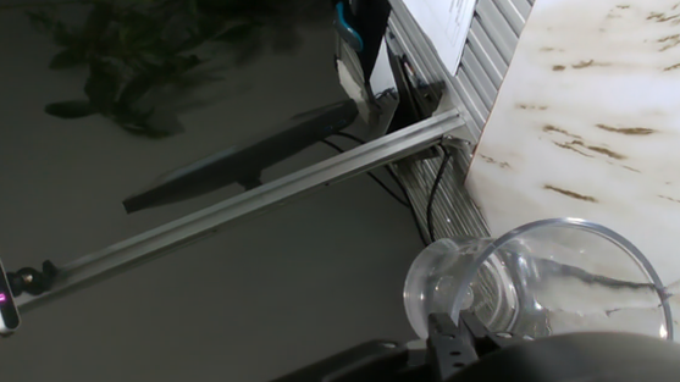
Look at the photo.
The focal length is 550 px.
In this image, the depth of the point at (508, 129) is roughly 659 mm.
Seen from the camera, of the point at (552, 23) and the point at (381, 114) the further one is the point at (381, 114).
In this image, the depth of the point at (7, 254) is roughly 1376 mm.
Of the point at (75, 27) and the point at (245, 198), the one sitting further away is the point at (75, 27).
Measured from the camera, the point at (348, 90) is 1299 mm away.
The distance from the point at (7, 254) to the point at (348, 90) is 914 mm.
